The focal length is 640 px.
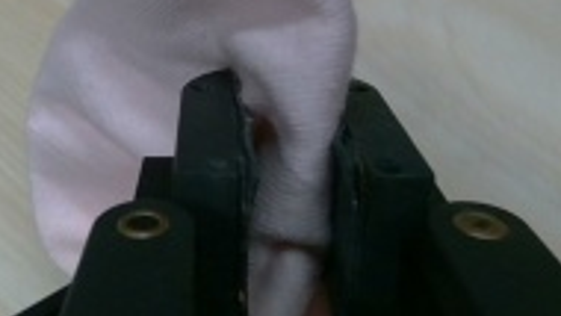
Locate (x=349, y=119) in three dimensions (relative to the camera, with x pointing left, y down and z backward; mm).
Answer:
(-9, -6, -91)

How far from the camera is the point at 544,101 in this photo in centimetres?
19.4

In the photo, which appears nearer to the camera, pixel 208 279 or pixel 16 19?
pixel 208 279

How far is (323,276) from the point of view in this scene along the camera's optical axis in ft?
0.315

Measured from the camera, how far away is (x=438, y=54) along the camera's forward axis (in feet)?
0.643

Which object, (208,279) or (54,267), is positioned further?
(54,267)

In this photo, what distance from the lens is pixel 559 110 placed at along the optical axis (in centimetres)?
19.4

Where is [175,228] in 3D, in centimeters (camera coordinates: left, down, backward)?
(1.2, 0.8, -7.1)

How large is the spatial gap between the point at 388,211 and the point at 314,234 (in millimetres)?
17

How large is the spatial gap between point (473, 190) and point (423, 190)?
11.9 cm

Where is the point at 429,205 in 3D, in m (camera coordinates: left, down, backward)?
(-0.017, 0.005, -0.078)

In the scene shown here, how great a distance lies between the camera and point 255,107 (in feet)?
0.317

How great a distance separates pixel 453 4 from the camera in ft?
0.651

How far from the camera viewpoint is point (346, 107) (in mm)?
94

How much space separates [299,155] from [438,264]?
1.03 inches

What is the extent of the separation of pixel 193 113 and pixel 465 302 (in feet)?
0.143

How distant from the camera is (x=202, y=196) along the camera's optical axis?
0.078 metres

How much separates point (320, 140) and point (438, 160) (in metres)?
0.109

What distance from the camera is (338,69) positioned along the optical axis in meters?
0.088

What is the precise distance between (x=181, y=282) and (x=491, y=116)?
150 millimetres
